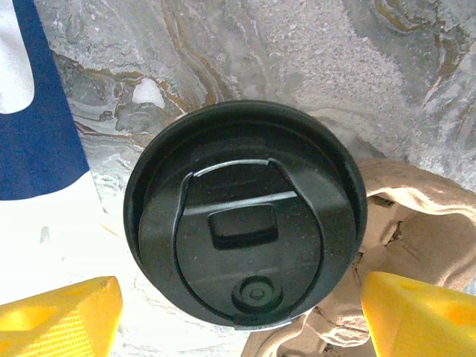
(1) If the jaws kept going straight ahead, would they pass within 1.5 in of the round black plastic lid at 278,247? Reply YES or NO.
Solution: YES
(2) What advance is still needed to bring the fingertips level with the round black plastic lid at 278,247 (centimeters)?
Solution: Something like 0.9 cm.
